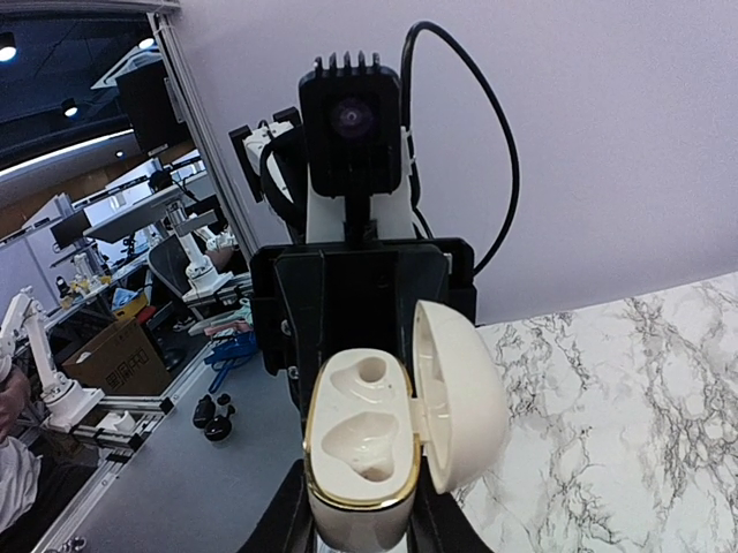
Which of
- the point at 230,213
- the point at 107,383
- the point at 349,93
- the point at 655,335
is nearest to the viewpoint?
the point at 349,93

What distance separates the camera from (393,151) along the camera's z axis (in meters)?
0.140

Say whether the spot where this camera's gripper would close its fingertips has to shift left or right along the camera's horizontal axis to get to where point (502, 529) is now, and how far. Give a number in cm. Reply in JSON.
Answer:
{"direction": "right", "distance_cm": 13.3}

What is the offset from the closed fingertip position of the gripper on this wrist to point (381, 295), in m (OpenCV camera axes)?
(0.008, -0.043, 0.071)

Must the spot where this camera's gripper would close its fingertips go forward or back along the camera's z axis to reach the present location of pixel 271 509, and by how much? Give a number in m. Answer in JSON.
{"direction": "back", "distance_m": 0.026}

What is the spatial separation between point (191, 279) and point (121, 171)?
12.585ft

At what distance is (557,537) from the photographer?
27.2cm

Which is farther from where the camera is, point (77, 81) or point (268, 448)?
point (77, 81)

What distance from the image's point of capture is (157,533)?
1.359ft

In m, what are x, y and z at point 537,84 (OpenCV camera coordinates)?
(0.264, -0.280, 0.502)

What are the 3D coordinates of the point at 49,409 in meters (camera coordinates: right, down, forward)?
(-0.751, 0.328, 0.721)

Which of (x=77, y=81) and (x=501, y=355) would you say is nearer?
(x=501, y=355)

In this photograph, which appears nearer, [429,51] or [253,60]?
[429,51]

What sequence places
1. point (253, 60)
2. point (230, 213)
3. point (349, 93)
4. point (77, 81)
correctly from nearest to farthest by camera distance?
point (349, 93) < point (253, 60) < point (230, 213) < point (77, 81)

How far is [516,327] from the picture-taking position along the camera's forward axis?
589mm

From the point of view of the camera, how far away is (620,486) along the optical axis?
0.939 feet

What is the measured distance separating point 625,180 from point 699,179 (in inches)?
5.77

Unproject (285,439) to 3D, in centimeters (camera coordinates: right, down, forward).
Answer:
(-10.7, 24.1, 53.9)

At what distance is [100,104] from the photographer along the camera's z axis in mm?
3709

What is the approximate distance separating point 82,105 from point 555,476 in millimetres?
5138

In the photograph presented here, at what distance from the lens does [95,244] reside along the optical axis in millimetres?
2814

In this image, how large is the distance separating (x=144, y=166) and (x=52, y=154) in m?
1.144

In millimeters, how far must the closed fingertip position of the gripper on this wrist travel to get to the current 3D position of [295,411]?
534

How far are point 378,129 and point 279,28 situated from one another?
0.570 metres

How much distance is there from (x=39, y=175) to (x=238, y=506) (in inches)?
179.06

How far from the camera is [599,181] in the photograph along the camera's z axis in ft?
1.755

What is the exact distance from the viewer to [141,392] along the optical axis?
2.321 m
